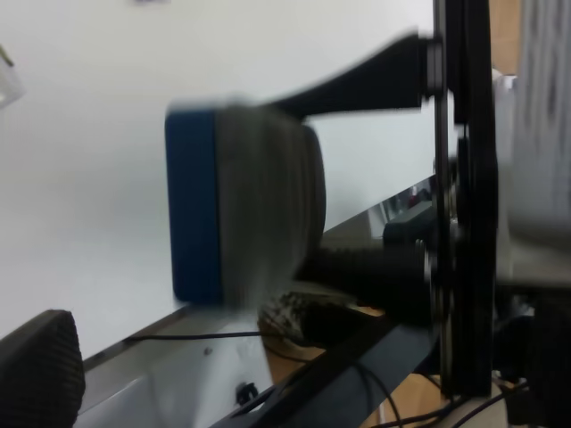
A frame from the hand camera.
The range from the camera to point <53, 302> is 34.0 centimetres.
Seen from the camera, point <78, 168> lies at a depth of 35.5 centimetres.
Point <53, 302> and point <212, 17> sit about 25.4 centimetres from each other.
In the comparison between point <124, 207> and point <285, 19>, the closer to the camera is point <124, 207>.
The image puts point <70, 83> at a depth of 35.4 centimetres.
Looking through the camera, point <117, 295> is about 37.2 centimetres away.
